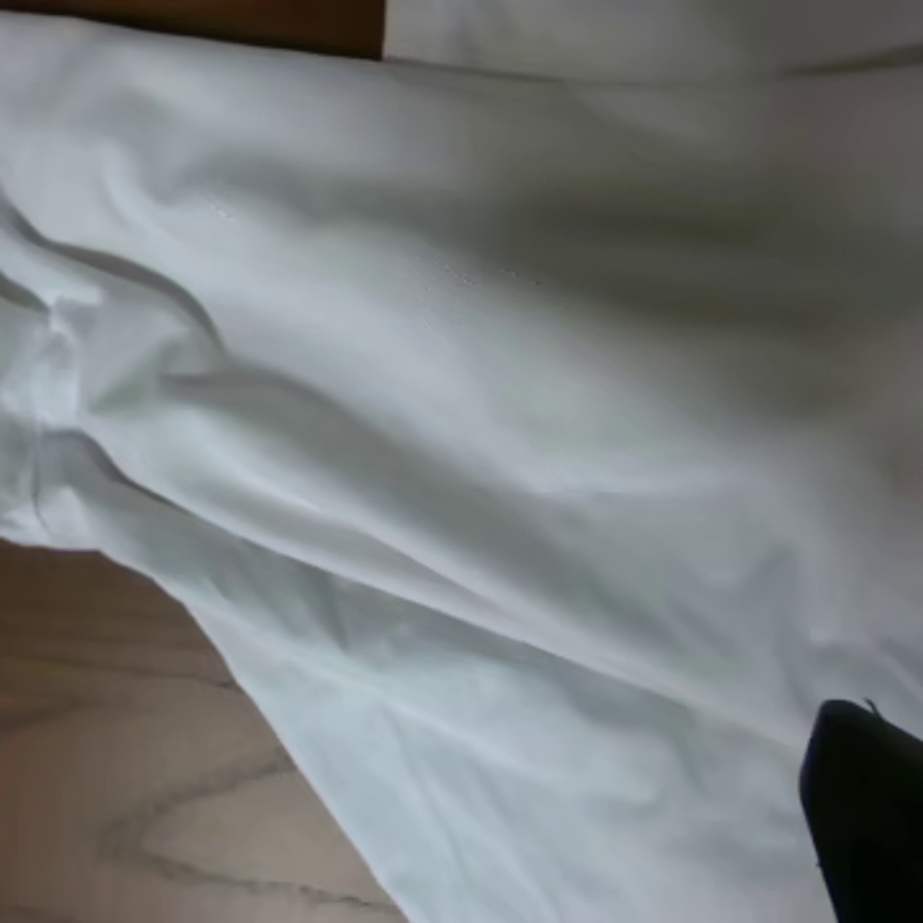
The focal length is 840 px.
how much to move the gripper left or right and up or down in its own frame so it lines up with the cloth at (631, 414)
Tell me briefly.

Move the gripper 3.0 inches right and 1.0 inches down.

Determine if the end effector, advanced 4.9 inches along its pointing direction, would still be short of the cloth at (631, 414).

yes

